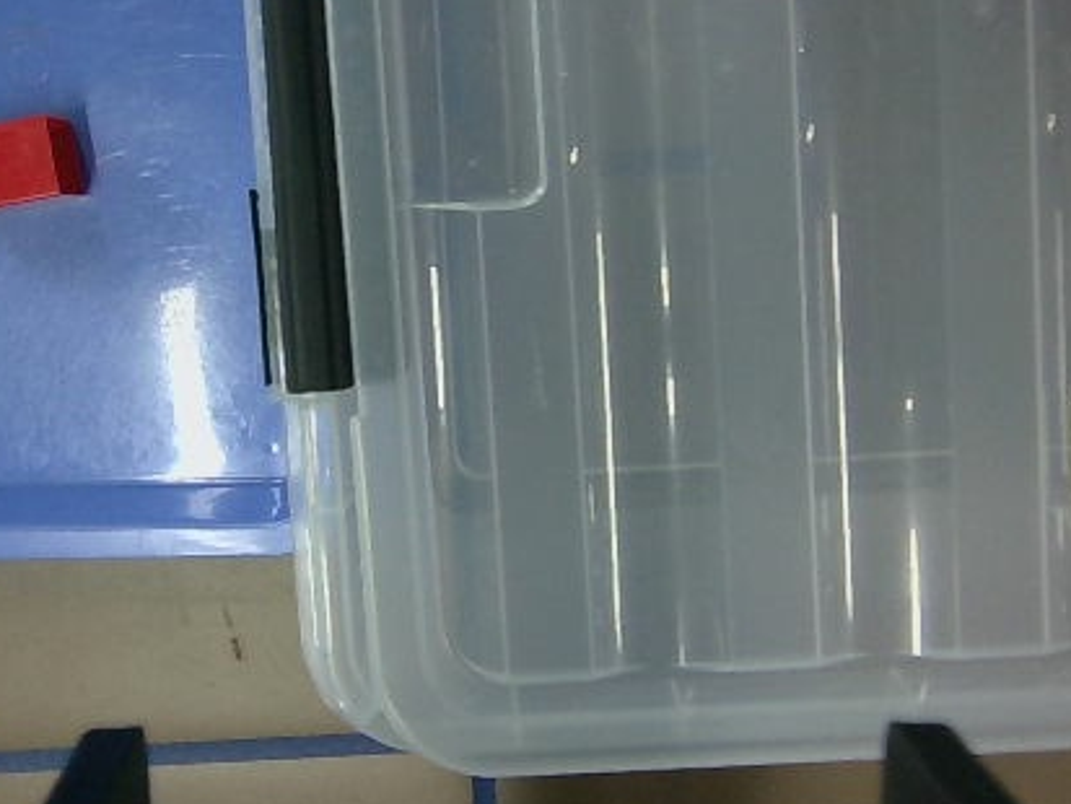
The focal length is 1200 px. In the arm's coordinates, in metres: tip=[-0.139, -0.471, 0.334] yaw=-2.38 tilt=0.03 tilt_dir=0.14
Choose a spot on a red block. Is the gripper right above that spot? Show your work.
Red block: pixel (22, 159)
Where the gripper would land: (478, 373)
Error right in the image ≈ -0.174 m
Error up in the image ≈ 0.089 m
Image right, in the arm's axes = (cos(yaw), sin(yaw)) = (cos(-2.38), sin(-2.38)) = (-0.724, -0.690)
Image up, in the arm's axes = (-sin(yaw), cos(yaw)) = (0.690, -0.724)
Move = error right × image right + error up × image up = -0.174 × (-0.724, -0.690) + 0.089 × (0.690, -0.724) = (0.187, 0.056) m
New position = tip + move = (-0.139, -0.471) + (0.187, 0.056) = (0.048, -0.415) m
Distance to move = √(0.187² + 0.056²) = 0.195 m
Lined up (within 0.02 m)? 0.195 ≥ 0.02, so no
